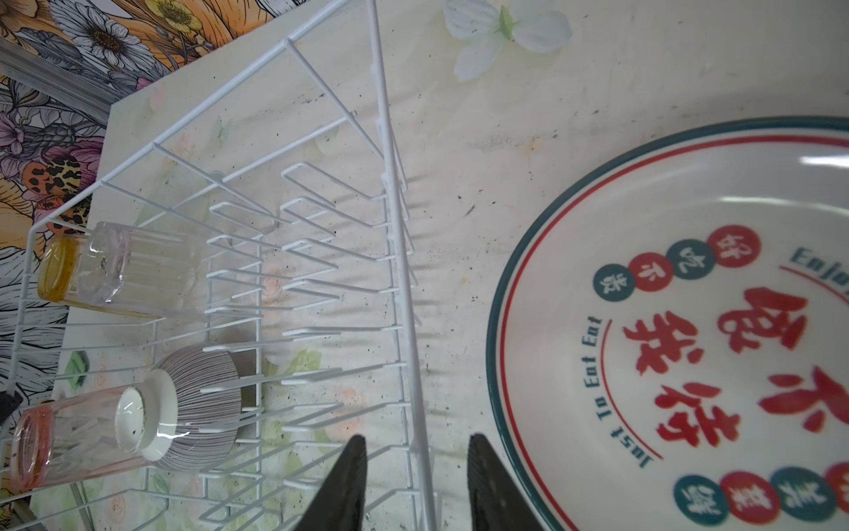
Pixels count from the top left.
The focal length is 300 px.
Q: How far is it from the fingertips to the dish rack at (325,238)?
A: ~23.0 cm
